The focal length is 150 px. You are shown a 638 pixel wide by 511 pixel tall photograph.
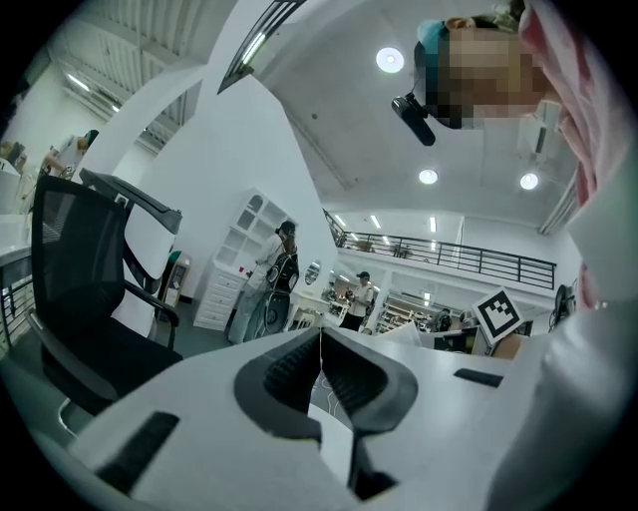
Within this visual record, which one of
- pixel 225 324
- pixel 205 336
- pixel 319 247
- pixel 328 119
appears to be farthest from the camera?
pixel 328 119

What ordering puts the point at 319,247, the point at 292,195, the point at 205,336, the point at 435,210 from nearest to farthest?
the point at 205,336 < the point at 292,195 < the point at 319,247 < the point at 435,210

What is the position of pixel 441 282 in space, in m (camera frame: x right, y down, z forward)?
(3.405, 0.808, 3.440)

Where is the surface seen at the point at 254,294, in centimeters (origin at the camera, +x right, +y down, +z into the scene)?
(-66.8, 43.3, 148.1)

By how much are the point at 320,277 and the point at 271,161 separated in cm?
259.0

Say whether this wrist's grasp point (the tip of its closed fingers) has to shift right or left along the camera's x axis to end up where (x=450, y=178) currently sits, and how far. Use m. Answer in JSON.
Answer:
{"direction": "right", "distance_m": 4.354}

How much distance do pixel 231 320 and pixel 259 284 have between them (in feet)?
3.51

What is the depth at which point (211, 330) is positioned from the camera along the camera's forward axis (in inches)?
55.81

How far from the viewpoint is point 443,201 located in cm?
455.3

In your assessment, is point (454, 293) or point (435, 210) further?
point (435, 210)

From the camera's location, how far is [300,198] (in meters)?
2.67

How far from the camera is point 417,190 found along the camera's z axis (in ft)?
15.99

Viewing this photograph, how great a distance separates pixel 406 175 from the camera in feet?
15.15

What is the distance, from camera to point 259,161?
199.3cm

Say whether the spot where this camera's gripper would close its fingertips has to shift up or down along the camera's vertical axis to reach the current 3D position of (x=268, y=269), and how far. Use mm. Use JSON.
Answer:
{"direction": "down", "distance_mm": 111}

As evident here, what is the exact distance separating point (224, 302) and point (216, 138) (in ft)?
7.06

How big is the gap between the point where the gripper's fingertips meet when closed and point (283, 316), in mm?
1678

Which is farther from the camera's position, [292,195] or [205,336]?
[292,195]

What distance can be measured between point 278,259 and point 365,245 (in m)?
5.08

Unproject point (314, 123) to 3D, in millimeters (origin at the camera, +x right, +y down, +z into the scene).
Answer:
(-130, -4590, 4284)

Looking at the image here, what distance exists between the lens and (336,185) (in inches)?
265.48

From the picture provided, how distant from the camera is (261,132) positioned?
1.89 metres

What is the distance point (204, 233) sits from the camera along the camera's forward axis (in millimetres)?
1679

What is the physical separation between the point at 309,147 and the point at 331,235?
13.981 feet

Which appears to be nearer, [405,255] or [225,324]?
[225,324]

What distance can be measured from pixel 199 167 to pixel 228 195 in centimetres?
53.8

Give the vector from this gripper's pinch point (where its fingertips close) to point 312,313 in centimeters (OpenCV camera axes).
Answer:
(-12.6, 119.0, 286.4)
